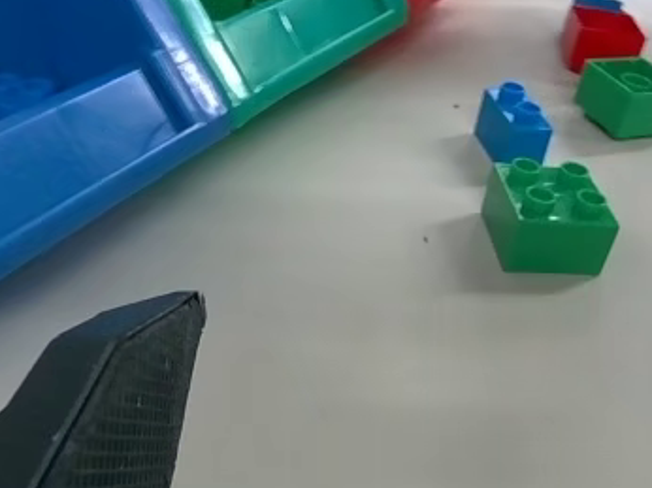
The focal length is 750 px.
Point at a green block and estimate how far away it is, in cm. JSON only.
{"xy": [551, 225], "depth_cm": 21.5}
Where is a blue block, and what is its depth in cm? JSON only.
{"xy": [509, 130], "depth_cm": 26.3}
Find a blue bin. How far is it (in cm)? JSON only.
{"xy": [2, 76], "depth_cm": 21.4}
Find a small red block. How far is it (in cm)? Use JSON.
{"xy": [594, 32], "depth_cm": 34.0}
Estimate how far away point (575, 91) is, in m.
0.337
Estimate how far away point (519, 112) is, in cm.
26.1
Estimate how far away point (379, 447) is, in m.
0.163
